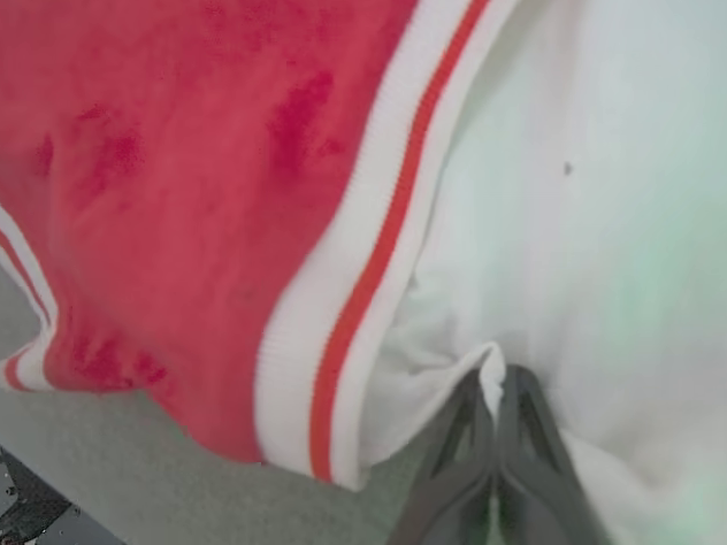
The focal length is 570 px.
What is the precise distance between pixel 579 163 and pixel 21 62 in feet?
0.473

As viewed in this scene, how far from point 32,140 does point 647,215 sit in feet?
0.470

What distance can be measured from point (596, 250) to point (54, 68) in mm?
140

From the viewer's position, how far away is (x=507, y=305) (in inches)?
3.81

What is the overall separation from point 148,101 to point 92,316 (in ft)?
0.168

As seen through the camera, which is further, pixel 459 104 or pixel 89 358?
pixel 89 358

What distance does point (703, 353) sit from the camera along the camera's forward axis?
8.4 cm

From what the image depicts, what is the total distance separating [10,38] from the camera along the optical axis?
16.4 cm

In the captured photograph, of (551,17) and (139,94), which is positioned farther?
(139,94)

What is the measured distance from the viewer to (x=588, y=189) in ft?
0.304

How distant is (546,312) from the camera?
0.308 ft

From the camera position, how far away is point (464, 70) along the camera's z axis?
0.334 feet

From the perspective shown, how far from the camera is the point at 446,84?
10.3 cm

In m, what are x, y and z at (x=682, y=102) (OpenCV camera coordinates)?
(0.052, -0.028, 0.086)

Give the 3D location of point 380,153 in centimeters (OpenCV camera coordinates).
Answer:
(0.3, -2.2, 10.8)

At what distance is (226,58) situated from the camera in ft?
0.425
